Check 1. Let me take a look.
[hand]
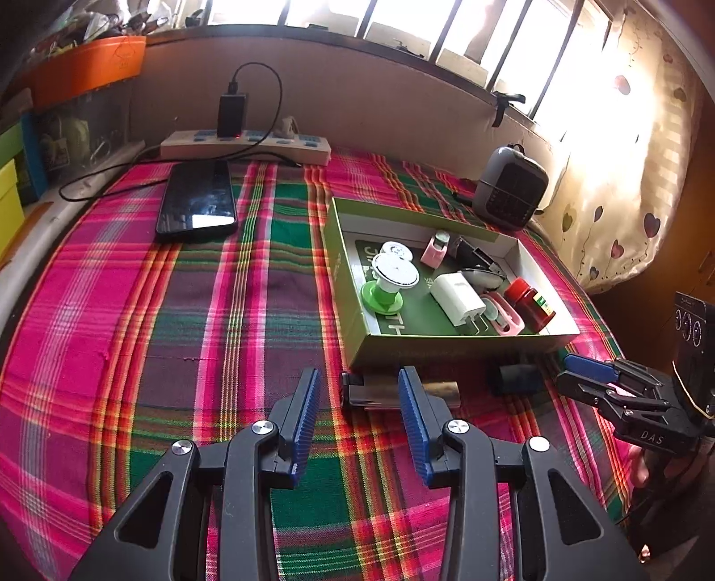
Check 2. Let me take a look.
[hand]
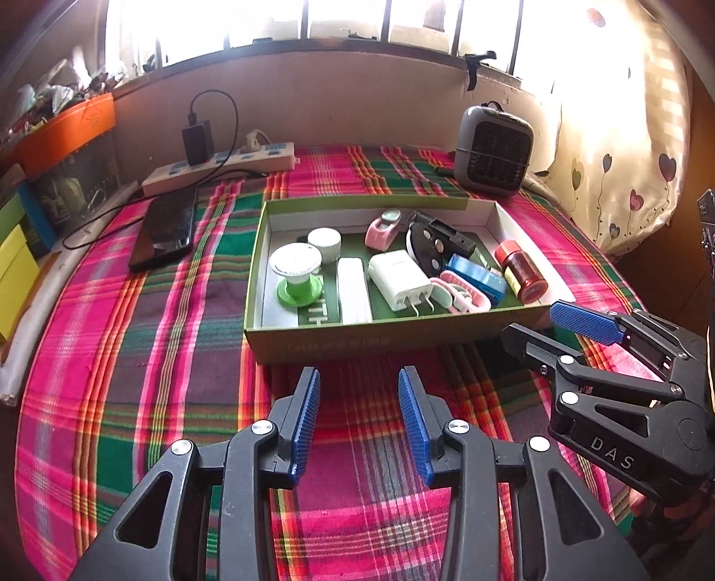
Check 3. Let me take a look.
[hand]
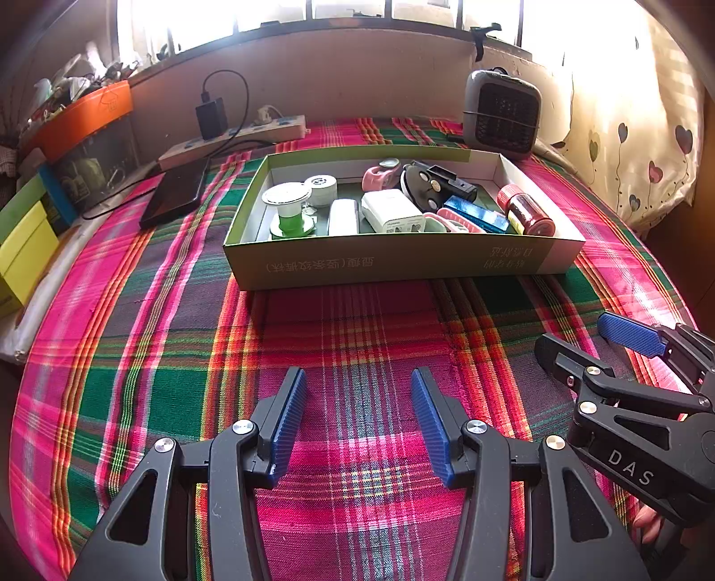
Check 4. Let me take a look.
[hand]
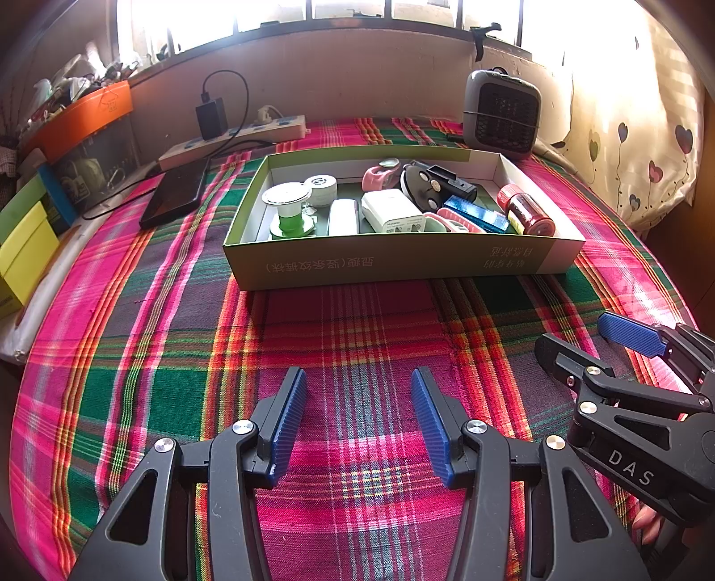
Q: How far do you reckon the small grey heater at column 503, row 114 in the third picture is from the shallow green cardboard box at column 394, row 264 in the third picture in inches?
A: roughly 13.0 in
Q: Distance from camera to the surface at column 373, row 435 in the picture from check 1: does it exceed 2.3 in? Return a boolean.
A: True
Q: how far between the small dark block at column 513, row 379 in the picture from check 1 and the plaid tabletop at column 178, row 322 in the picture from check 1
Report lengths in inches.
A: Just about 9.4 in.
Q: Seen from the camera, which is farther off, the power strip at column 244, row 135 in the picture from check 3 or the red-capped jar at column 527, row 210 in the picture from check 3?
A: The power strip is the more distant one.
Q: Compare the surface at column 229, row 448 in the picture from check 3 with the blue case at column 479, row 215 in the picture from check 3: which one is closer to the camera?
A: The surface at column 229, row 448 in the picture from check 3, by the look of it.
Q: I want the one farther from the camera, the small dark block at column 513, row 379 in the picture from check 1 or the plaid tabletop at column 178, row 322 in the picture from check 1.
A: The farther one is the small dark block.
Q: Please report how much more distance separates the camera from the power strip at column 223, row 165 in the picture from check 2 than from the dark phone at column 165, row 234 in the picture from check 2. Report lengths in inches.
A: I'd say 3.7 in.
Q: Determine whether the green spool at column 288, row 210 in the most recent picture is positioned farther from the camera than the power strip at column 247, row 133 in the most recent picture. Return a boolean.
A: False
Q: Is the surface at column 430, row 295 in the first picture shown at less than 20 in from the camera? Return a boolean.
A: True
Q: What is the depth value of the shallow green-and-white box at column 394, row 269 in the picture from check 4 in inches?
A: It's about 6.1 in away.
